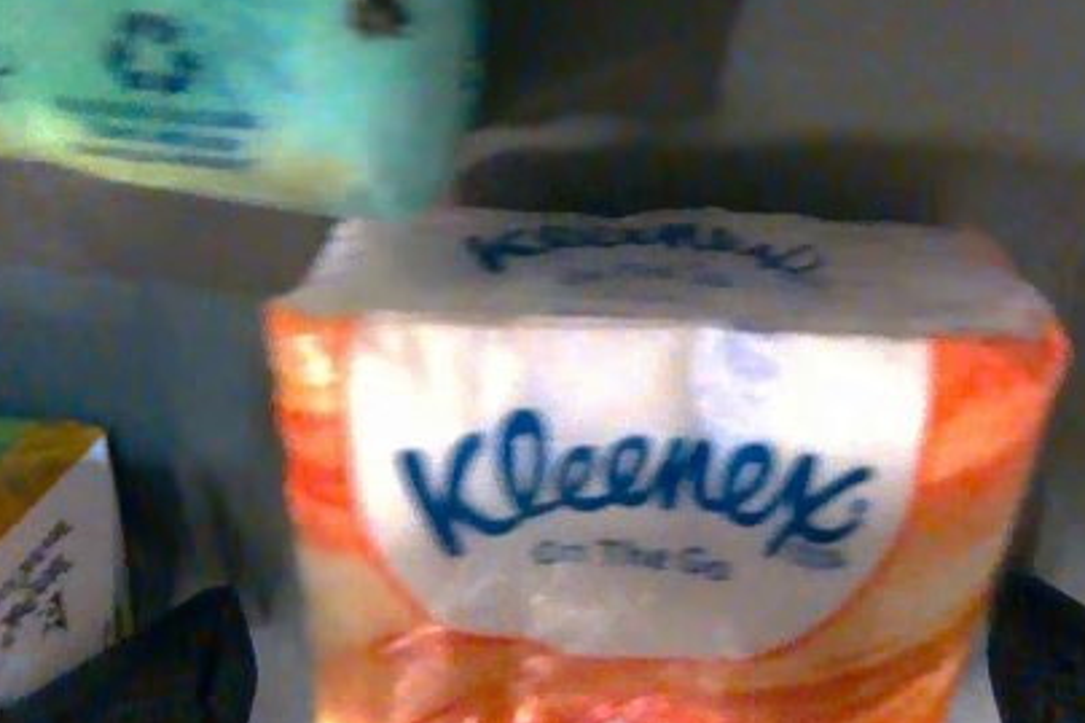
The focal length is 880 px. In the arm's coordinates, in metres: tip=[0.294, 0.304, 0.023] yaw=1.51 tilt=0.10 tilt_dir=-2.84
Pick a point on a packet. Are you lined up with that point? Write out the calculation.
Packet: pixel (659, 428)
Going straight down, the gripper lands at: (618, 631)
Error right in the picture ≈ 0.004 m
Error up in the picture ≈ 0.035 m
Picture right, in the arm's axes = (cos(yaw), sin(yaw)) = (cos(1.51), sin(1.51)) = (0.061, 0.998)
Picture up, in the arm's axes = (-sin(yaw), cos(yaw)) = (-0.998, 0.061)
Move = error right * picture right + error up * picture up = 0.004 * (0.061, 0.998) + 0.035 * (-0.998, 0.061) = (-0.035, 0.006) m
Target = tip + move = (0.294, 0.304) + (-0.035, 0.006) = (0.259, 0.310) m
Distance to move = sqrt((-0.035)^2 + 0.006^2) = 0.036 m
Lined up (within 0.02 m)? 0.036 >= 0.02, so no
